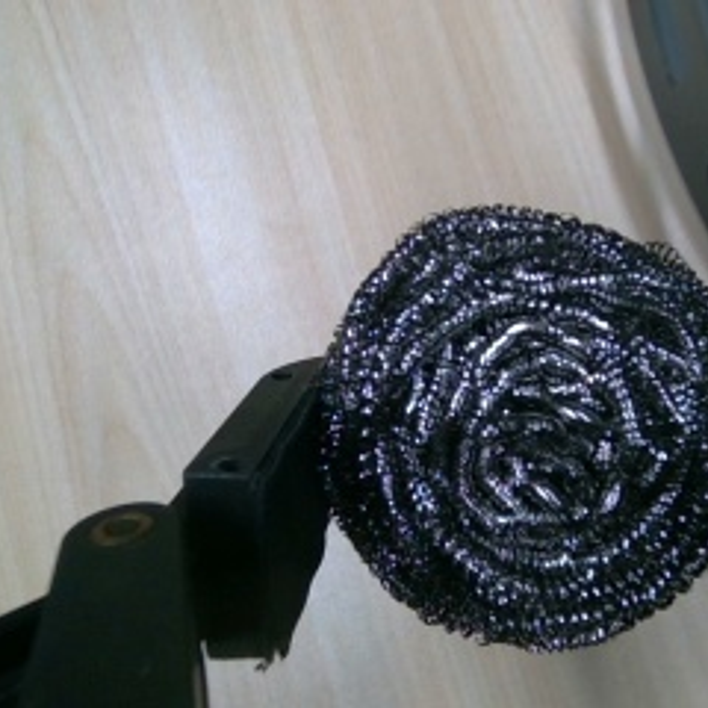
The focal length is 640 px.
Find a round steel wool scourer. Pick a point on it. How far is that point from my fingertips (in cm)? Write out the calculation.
Where the fingertips would meet: at (504, 391), depth ≈ 11.2 cm
Round steel wool scourer: at (538, 384), depth ≈ 6.4 cm
Ahead = object depth − fingertip depth = 6.4 − 11.2 = -4.8 cm
Right of the fingertips ≈ 0.0 cm
Down from the fingertips ≈ -0.3 cm
Total distance = √(ahead² + right² + down²) = √((-4.8)² + 0.0² + (-0.3)²) = 4.8 cm
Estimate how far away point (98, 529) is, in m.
0.06
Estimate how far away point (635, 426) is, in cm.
6.4
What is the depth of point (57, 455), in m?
0.17
